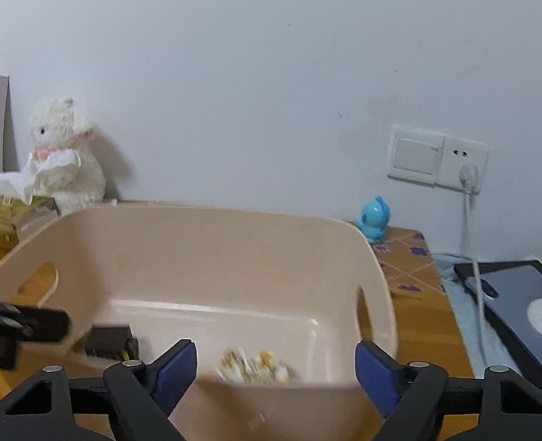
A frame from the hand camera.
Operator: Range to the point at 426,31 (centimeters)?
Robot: 48.3 cm
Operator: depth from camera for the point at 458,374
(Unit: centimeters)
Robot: 30.6 cm
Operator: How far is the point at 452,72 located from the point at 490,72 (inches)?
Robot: 2.8 in
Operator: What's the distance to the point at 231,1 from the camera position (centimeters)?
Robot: 51.2 cm
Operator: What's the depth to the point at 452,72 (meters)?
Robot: 0.501 m
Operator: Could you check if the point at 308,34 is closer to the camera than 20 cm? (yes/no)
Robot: No
